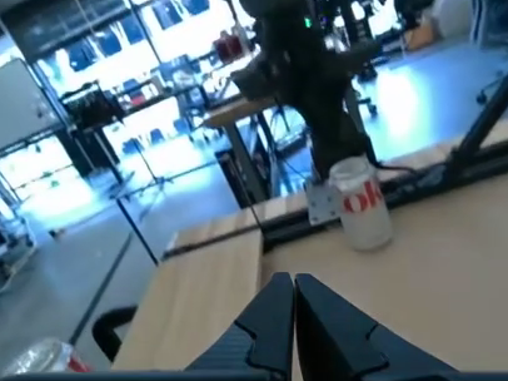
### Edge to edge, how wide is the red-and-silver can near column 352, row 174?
61 millimetres or so.

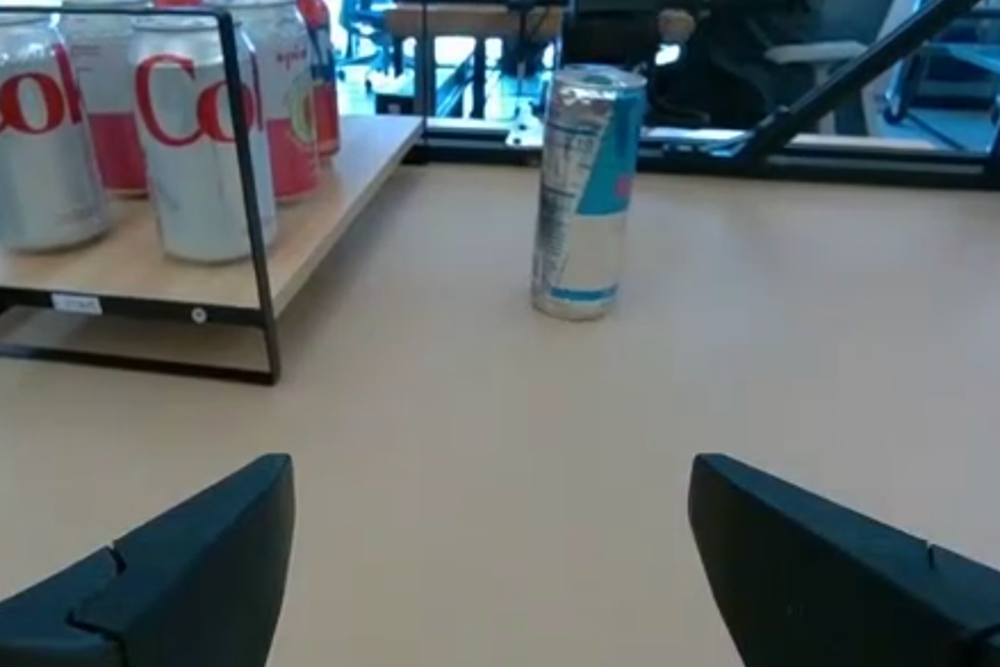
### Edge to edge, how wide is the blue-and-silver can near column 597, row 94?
52 millimetres or so.

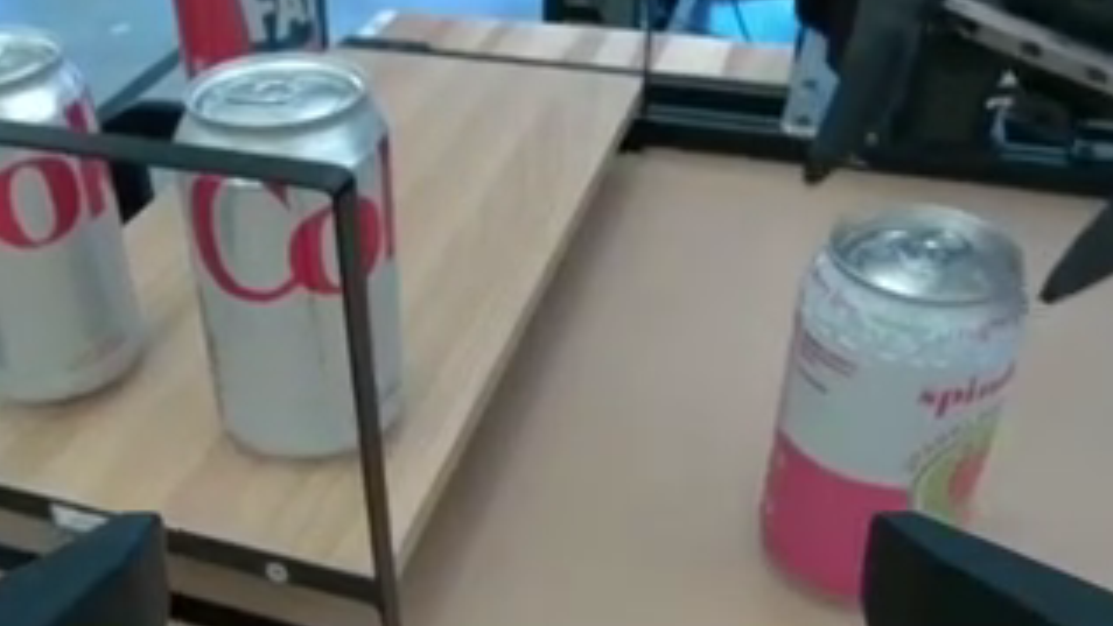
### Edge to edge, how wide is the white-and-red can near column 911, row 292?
61 millimetres or so.

